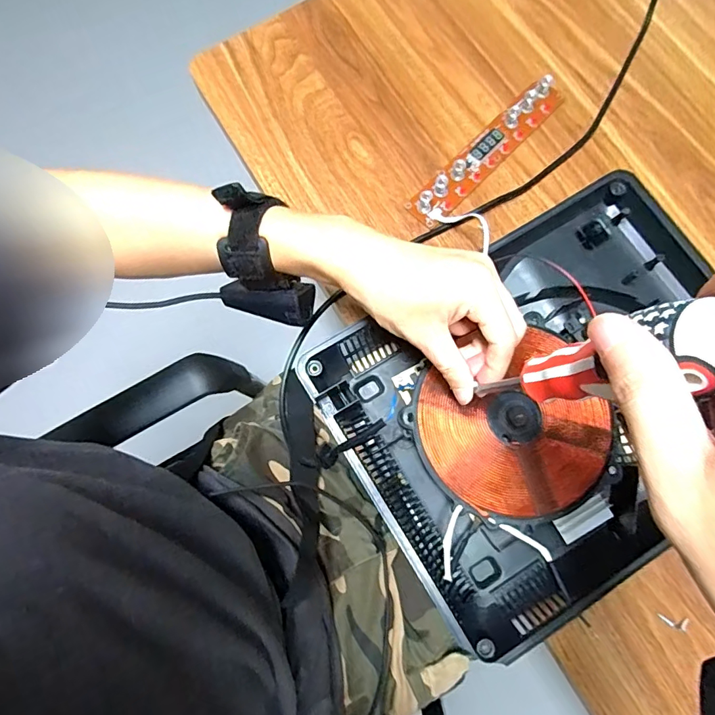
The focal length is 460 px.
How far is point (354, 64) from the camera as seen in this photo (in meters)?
0.523

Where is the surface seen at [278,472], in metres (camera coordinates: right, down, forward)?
(-0.092, 0.137, 0.540)

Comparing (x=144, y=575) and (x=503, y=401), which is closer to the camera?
(x=144, y=575)

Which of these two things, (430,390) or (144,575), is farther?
(430,390)

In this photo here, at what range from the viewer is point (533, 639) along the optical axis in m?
0.323

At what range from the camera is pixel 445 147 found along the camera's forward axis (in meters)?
0.496

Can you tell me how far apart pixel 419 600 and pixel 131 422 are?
1.268 ft

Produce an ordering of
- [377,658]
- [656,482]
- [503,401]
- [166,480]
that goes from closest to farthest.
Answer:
[656,482], [503,401], [166,480], [377,658]

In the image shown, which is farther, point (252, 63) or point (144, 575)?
point (252, 63)

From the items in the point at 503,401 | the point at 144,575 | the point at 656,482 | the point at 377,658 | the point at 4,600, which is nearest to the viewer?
the point at 656,482

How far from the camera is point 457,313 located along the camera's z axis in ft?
0.972

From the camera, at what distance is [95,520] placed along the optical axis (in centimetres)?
27.5

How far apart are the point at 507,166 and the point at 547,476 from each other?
317 millimetres

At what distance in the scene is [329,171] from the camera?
49.6 cm

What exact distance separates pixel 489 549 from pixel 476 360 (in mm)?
164

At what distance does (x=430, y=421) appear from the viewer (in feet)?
1.189

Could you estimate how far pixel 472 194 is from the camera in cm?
47.7

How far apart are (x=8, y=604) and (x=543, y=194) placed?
52.1 centimetres

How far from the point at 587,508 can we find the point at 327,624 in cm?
29.6

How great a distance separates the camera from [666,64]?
0.514m

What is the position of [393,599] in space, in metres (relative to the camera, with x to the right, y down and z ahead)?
(0.042, 0.277, 0.517)

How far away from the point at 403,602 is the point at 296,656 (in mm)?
137

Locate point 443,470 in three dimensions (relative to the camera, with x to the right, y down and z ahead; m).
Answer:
(0.067, 0.089, 0.354)
